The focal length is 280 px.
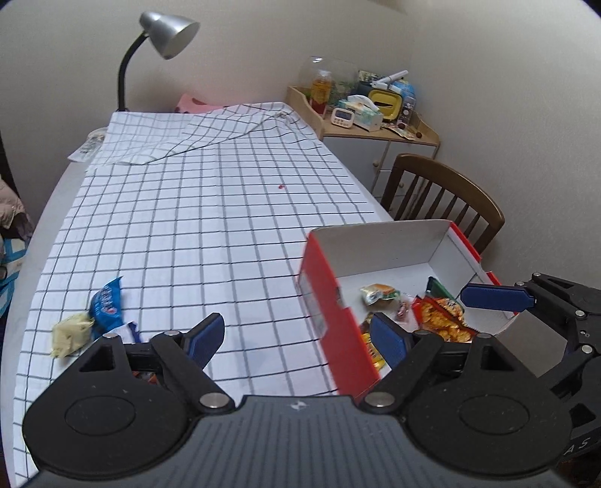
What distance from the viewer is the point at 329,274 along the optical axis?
32.1 cm

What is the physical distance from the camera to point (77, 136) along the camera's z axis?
2.549ft

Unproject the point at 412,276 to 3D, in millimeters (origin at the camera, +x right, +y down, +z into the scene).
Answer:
(212, 49, 490)

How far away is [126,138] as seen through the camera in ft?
2.247

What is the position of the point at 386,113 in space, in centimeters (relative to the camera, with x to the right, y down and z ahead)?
(38.0, -58.5, 106.2)

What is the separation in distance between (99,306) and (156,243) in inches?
6.85

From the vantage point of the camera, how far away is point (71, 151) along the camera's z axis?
2.627 feet

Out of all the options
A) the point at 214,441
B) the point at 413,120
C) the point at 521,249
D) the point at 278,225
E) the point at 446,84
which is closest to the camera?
the point at 214,441

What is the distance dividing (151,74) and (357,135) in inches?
30.94

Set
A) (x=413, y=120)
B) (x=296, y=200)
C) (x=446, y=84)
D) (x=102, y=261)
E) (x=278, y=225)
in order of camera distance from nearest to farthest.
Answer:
1. (x=102, y=261)
2. (x=278, y=225)
3. (x=296, y=200)
4. (x=446, y=84)
5. (x=413, y=120)

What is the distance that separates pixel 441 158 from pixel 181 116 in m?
1.063

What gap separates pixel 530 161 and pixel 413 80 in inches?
27.37

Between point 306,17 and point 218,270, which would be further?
point 306,17

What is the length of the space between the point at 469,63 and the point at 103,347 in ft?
4.336

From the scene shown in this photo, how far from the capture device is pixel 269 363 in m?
0.339

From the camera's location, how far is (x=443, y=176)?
87.0 centimetres

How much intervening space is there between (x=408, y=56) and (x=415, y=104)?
0.269m

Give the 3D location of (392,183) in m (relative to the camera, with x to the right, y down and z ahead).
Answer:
(0.350, -0.245, 0.978)

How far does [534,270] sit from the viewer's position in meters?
0.753

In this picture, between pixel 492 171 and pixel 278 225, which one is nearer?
pixel 278 225

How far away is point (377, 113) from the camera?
91.7 centimetres

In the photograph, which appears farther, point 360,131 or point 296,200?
point 360,131

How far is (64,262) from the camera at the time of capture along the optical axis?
1.218 ft
